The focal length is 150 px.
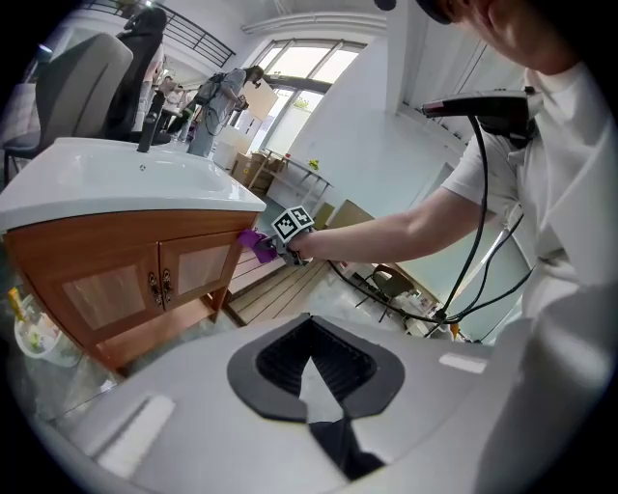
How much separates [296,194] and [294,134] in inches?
59.18

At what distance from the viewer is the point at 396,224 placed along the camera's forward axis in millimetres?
264

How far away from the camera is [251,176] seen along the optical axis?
7.422 feet

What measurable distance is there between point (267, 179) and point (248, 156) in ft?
1.942

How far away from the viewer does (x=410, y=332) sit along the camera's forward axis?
6.146 feet

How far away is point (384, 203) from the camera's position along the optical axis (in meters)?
2.215

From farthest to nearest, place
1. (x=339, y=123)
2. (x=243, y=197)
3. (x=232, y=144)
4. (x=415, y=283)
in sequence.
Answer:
(x=232, y=144)
(x=339, y=123)
(x=415, y=283)
(x=243, y=197)

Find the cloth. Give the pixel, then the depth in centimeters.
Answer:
(253, 241), 46.1 centimeters

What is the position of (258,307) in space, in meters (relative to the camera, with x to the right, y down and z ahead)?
(-0.354, 0.441, 0.947)

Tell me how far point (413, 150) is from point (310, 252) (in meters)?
2.785

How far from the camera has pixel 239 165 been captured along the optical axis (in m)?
2.179

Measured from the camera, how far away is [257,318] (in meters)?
0.868

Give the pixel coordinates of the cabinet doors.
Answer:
[146, 288]

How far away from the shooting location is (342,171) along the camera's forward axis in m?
2.353

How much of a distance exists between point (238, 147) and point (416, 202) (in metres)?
3.634

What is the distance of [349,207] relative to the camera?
7.895 ft

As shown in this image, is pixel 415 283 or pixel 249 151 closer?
pixel 415 283

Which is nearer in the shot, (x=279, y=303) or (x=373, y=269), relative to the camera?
(x=279, y=303)

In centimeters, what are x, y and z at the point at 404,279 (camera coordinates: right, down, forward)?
(119.1, 43.1, 160.0)
